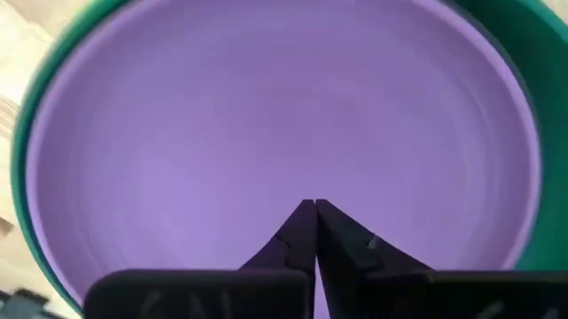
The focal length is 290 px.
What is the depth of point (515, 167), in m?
0.153
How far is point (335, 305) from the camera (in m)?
0.078
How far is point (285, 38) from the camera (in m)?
0.127
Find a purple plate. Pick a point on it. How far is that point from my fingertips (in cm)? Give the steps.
Where the fingertips would meet: pixel (314, 210), depth: about 10.9 cm
Purple plate: pixel (232, 109), depth: about 14.6 cm
Ahead = object depth - fingertip depth = 14.6 - 10.9 = 3.7 cm
Right of the fingertips: about -3.8 cm
Down from the fingertips: about -4.5 cm
Total distance = sqrt(ahead^2 + right^2 + down^2) = sqrt(3.7^2 + (-3.8)^2 + (-4.5)^2) = 7.0 cm
